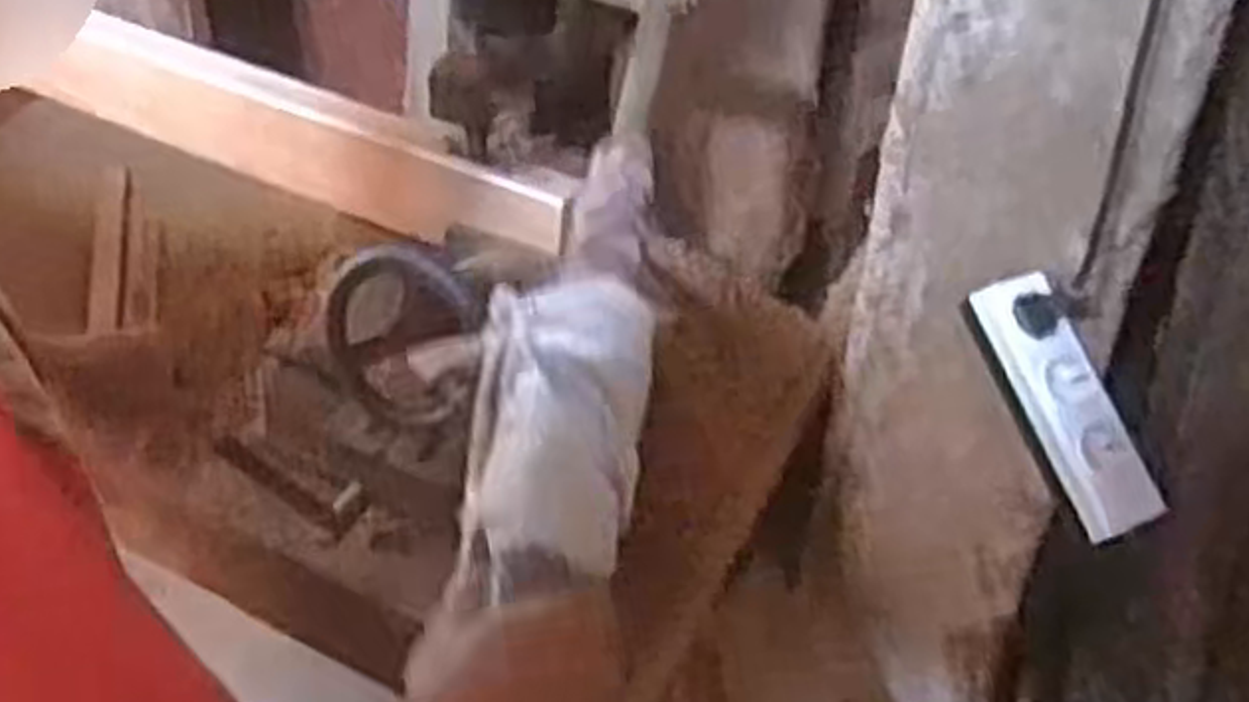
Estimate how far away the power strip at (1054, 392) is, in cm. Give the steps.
Opposite edges: (1001, 280), (1127, 536)
Physical size ≈ 21.0 cm
Size in the image = √((1127 - 1001)² + (536 - 280)²) = 285 px
Focal length ≈ 1400 px
Distance from the camera = focal length × physical size / size in the image = 1400 × 21.0 / 285 = 103.2 cm
